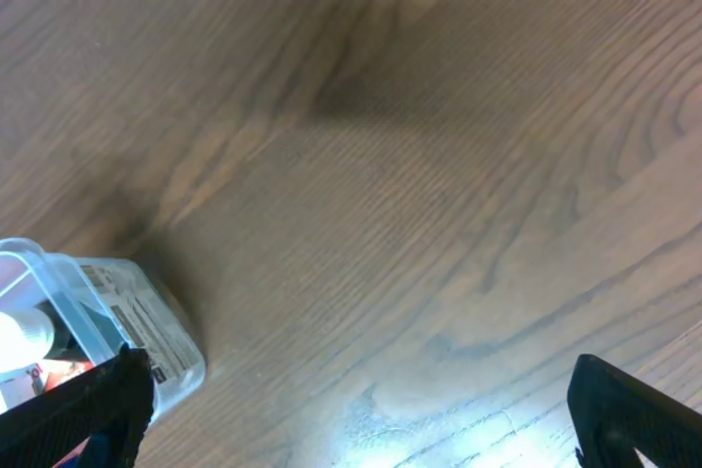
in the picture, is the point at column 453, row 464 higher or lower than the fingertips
In the picture, the point at column 453, row 464 appears lower than the fingertips.
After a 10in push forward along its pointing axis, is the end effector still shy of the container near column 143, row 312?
No.
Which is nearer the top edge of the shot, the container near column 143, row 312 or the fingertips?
The container near column 143, row 312 is nearer the top of the shot than the fingertips.
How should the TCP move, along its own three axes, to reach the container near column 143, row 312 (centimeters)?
It's 14.0cm to the left, 8.8cm down and 15.1cm forward in the gripper's frame.
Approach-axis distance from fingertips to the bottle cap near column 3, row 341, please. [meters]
Close to 0.086m.
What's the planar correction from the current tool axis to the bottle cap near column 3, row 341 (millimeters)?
Go 171mm to the left and 59mm down.
